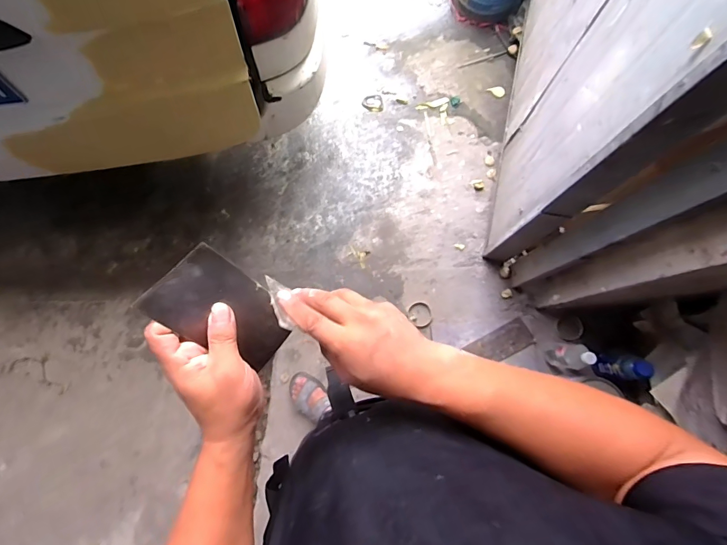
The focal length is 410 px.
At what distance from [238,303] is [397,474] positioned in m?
0.189

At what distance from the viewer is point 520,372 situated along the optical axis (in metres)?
0.370

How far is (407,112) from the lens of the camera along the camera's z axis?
1.731 m

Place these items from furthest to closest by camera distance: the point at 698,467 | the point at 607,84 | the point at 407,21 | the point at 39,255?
the point at 407,21, the point at 39,255, the point at 607,84, the point at 698,467

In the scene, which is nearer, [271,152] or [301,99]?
[301,99]

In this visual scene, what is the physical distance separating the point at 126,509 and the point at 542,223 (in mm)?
1502

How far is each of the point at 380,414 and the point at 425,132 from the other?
4.742ft

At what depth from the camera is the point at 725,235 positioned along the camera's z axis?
0.707m

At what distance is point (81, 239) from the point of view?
147.6cm

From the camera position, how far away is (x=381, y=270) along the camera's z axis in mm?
1418

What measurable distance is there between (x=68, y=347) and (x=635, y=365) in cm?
178.9

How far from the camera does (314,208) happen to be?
151.3 centimetres

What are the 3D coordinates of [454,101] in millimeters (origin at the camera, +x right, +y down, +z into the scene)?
(375, -715, 1762)

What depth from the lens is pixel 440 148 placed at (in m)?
1.651

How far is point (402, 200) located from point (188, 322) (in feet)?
4.124

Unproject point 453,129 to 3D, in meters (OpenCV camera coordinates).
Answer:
(0.359, -0.581, 1.710)

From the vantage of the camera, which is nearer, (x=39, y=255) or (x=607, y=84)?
(x=607, y=84)

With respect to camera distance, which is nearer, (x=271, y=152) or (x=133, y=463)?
(x=133, y=463)

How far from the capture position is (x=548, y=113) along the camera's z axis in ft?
3.716

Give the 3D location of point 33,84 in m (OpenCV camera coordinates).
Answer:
(-0.733, -0.418, 0.842)

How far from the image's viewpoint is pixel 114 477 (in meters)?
1.277

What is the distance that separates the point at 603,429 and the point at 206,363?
322 mm

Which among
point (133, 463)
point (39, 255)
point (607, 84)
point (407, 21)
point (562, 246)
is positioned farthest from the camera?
point (407, 21)
